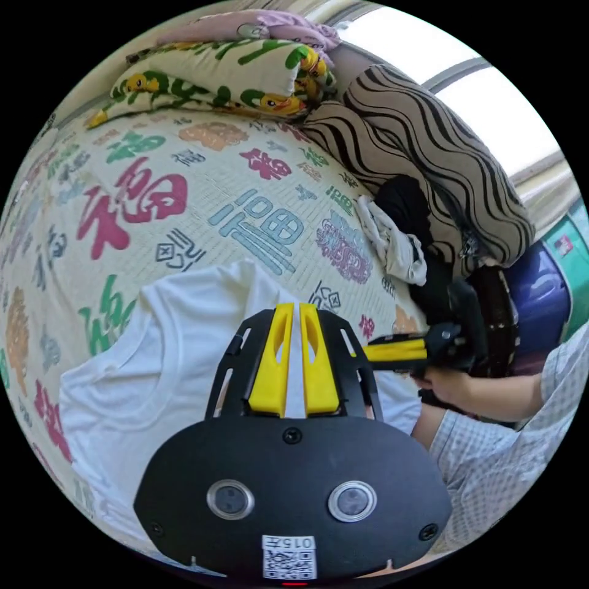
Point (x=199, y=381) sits 17.7 cm from the camera.
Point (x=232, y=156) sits 30.3 cm from the camera.
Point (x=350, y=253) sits 38.1 cm from the camera.
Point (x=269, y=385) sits 6.7 cm from the camera.
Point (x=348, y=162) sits 53.9 cm from the camera.
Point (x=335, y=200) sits 43.3 cm from the camera.
